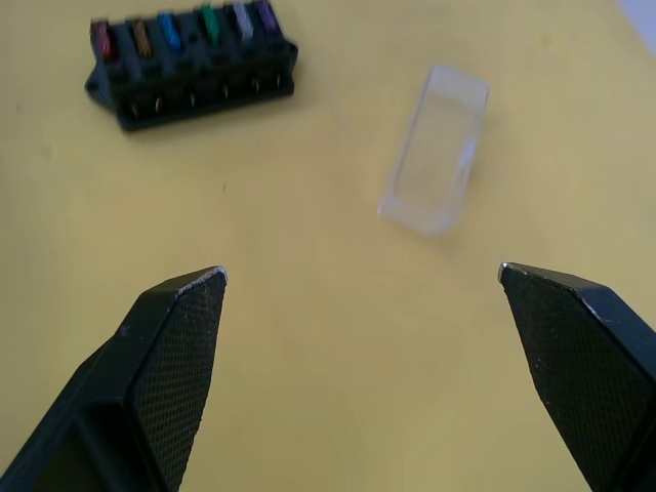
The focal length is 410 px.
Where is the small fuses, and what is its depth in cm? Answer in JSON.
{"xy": [178, 30], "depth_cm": 19.7}
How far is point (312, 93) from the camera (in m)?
0.234
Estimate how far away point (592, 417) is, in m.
0.068
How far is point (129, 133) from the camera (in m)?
0.210
